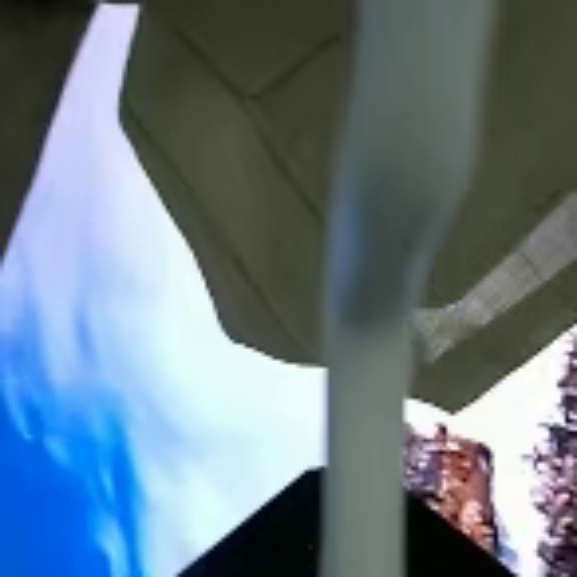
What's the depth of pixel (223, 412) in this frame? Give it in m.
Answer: Maybe 0.35 m.
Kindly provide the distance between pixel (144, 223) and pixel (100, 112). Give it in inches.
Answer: Straight line: 2 in.
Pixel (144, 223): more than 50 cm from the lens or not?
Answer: no
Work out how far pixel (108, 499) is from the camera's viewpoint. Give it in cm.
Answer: Its depth is about 36 cm.
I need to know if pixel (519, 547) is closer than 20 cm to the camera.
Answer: no
